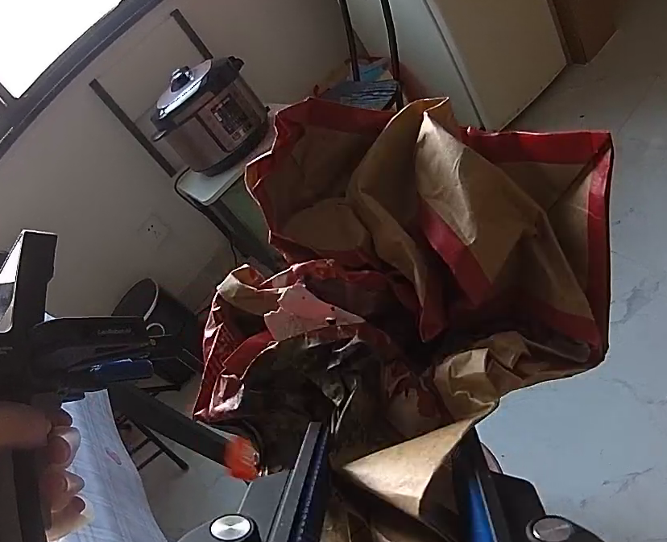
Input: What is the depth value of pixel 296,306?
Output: I'd estimate 0.124 meters.
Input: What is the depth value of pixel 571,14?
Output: I'd estimate 1.402 meters.
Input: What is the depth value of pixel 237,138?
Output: I'd estimate 1.252 meters.
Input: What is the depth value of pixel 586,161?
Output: I'd estimate 0.113 meters.
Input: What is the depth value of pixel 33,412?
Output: I'd estimate 0.253 meters.
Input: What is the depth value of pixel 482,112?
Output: I'd estimate 1.417 meters.
